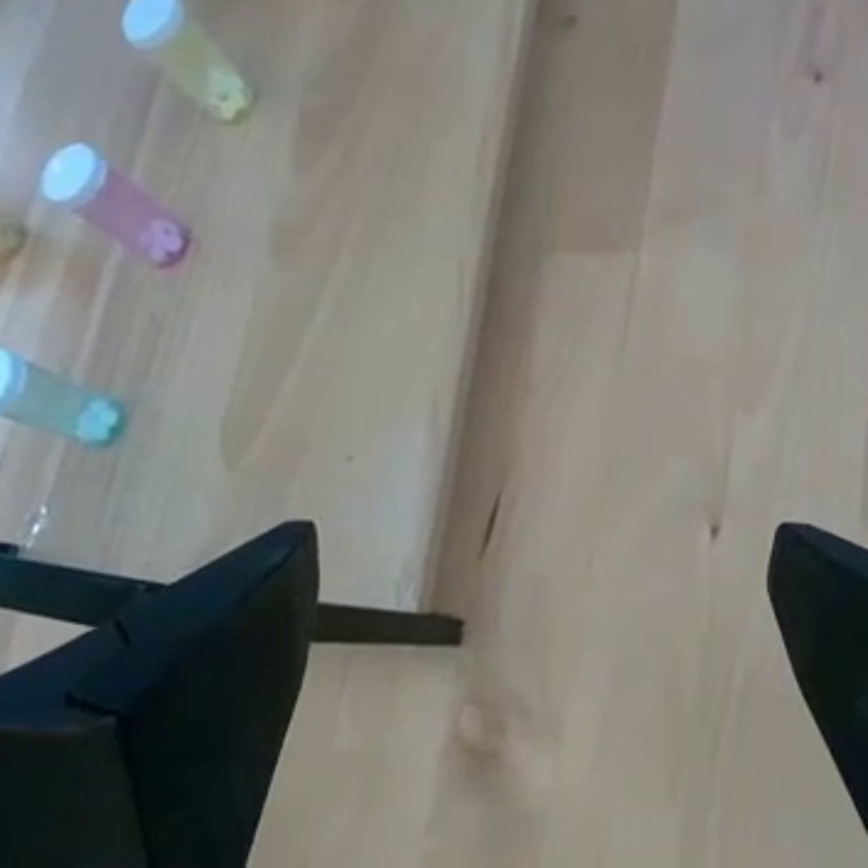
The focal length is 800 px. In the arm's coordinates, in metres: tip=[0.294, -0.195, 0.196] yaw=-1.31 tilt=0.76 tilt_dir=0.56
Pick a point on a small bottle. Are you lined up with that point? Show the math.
Small bottle: at (8, 389)
Spot straight below the gripper: (651, 678)
Error right in the picture ≈ -0.219 m
Error up in the picture ≈ 0.102 m
Picture right, in the arm's axes = (cos(yaw), sin(yaw)) = (cos(-1.31), sin(-1.31)) = (0.258, -0.966)
Picture up, in the arm's axes = (-sin(yaw), cos(yaw)) = (0.966, 0.258)
Move = error right * picture right + error up * picture up = -0.219 * (0.258, -0.966) + 0.102 * (0.966, 0.258) = (0.042, 0.238) m
Goal = tip + move = (0.294, -0.195) + (0.042, 0.238) = (0.336, 0.043) m
Distance to move = sqrt(0.042^2 + 0.238^2) = 0.242 m
Lined up (within 0.02 m)? 0.242 >= 0.02, so no
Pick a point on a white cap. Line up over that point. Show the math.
White cap: at (74, 175)
Spot straight below the gripper: (651, 678)
Error right in the picture ≈ -0.201 m
Error up in the picture ≈ 0.189 m
Picture right, in the arm's axes = (cos(yaw), sin(yaw)) = (cos(-1.31), sin(-1.31)) = (0.258, -0.966)
Picture up, in the arm's axes = (-sin(yaw), cos(yaw)) = (0.966, 0.258)
Move = error right * picture right + error up * picture up = -0.201 * (0.258, -0.966) + 0.189 * (0.966, 0.258) = (0.131, 0.243) m
Goal = tip + move = (0.294, -0.195) + (0.131, 0.243) = (0.425, 0.048) m
Distance to move = sqrt(0.131^2 + 0.243^2) = 0.276 m
Lined up to begin with (within 0.02 m)? 0.276 >= 0.02, so no
